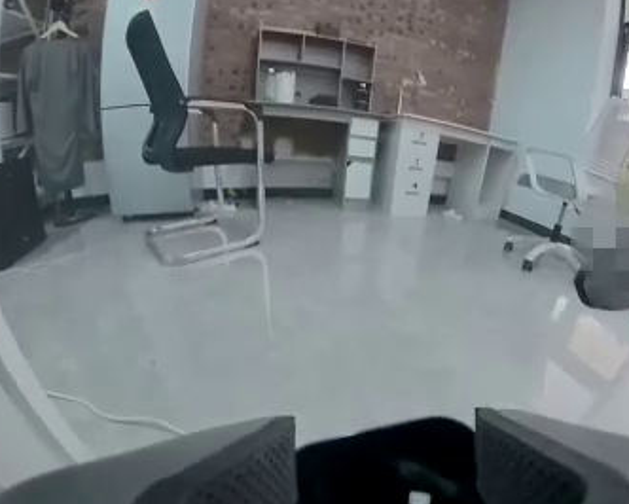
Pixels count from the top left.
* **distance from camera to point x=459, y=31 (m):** 2.1
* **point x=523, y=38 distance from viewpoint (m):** 1.9
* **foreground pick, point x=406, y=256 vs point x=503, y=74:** point x=406, y=256
